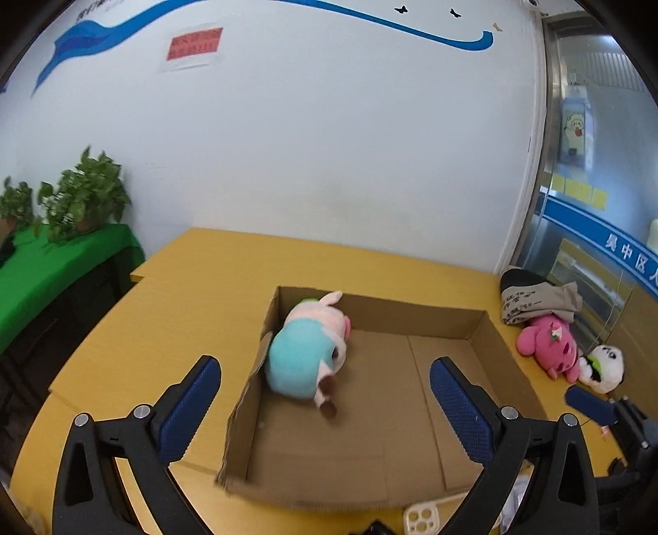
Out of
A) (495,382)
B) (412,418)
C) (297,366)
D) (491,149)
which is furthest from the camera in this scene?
(491,149)

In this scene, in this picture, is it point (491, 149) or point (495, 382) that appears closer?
point (495, 382)

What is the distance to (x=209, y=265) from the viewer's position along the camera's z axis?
2.122 ft

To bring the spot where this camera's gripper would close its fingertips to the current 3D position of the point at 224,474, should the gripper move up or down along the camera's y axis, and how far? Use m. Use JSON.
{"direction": "down", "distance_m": 0.138}

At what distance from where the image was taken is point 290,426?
11.66 inches

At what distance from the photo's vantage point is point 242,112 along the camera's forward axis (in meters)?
0.680

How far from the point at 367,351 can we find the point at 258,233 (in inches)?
25.33

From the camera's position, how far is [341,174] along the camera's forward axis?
2.639ft

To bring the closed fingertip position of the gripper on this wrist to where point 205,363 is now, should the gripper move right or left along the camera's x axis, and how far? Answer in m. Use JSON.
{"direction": "left", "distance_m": 0.050}

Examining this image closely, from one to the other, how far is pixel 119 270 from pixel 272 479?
119.7 cm

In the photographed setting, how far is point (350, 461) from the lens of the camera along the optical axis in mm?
262

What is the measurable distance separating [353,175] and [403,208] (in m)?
0.220

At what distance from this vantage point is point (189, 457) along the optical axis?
0.745 ft

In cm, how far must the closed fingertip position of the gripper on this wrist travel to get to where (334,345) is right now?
21.1

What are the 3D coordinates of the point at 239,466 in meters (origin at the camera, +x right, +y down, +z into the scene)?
(-0.092, 0.195, 0.206)

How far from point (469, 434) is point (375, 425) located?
290 millimetres

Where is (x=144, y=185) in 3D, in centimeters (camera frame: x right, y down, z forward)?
(-73.8, -40.1, 78.1)

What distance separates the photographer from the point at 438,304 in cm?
65.9

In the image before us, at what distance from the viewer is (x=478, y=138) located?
2.324ft

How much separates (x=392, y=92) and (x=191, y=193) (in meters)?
0.814

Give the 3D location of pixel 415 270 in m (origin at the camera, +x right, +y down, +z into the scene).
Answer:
(0.311, -0.044, 0.835)

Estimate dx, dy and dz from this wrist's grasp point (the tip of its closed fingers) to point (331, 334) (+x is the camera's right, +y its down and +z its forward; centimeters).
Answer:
(0.8, 3.5, 20.9)

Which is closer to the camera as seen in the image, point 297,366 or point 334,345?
point 297,366

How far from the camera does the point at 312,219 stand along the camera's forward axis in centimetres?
88.6

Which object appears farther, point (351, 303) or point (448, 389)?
point (351, 303)

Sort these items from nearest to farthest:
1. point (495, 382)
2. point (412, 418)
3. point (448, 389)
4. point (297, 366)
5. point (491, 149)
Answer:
point (448, 389) < point (297, 366) < point (412, 418) < point (495, 382) < point (491, 149)

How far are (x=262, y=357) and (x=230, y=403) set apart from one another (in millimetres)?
103
